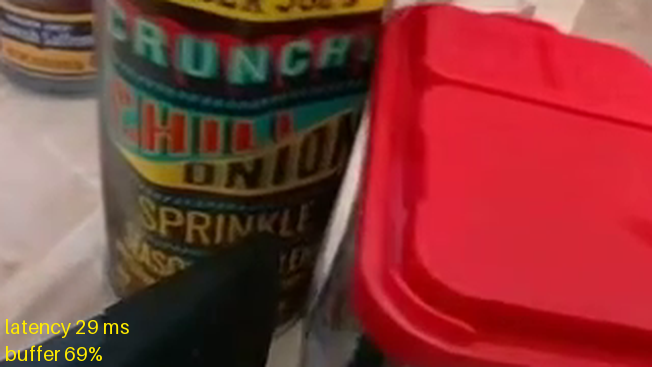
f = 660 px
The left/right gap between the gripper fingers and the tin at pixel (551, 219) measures 0.006m right.
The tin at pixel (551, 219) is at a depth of 0.070m.
